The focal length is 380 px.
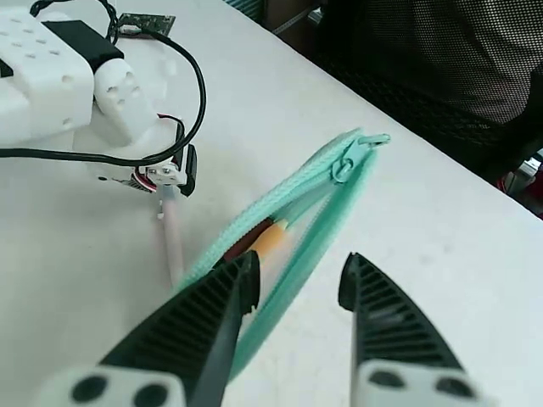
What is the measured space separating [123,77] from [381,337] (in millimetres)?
176

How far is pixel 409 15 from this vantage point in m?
0.513

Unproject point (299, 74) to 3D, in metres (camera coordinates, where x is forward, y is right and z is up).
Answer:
(0.456, 0.025, 0.154)

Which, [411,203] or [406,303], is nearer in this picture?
[406,303]

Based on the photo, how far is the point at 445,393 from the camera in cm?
7.2

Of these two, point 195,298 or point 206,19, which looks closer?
point 195,298

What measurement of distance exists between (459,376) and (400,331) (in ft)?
0.056

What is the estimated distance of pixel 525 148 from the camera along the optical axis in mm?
617

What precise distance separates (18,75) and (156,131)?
8.6 centimetres

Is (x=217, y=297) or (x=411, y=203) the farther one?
(x=411, y=203)

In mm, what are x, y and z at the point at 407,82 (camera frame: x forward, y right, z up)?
(578, 195, 183)

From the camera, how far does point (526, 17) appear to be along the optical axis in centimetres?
44.5

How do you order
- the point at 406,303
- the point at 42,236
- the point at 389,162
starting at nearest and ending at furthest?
1. the point at 406,303
2. the point at 42,236
3. the point at 389,162

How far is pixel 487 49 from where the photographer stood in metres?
0.485

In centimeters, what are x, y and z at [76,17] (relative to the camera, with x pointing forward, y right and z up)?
(41.2, -21.6, 20.1)

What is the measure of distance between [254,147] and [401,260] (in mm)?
184

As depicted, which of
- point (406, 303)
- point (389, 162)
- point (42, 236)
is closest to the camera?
point (406, 303)

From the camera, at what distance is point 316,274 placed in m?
0.346

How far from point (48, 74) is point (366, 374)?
173mm

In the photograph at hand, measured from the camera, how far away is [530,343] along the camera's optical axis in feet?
1.208

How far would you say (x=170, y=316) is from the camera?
99 mm

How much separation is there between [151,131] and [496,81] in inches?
19.04

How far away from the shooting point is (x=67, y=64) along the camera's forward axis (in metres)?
0.174
